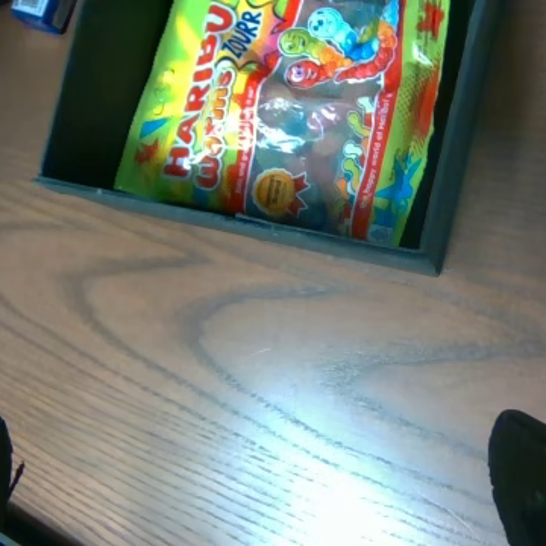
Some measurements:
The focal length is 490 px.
What side-to-side motion aligns the claw with the container at <67, 164>? Roughly is fine. Approximately 10cm left.
If the end effector travels 9cm straight along where it's pointed, does it stop short of the container at <67, 164>? (Y/N) Y
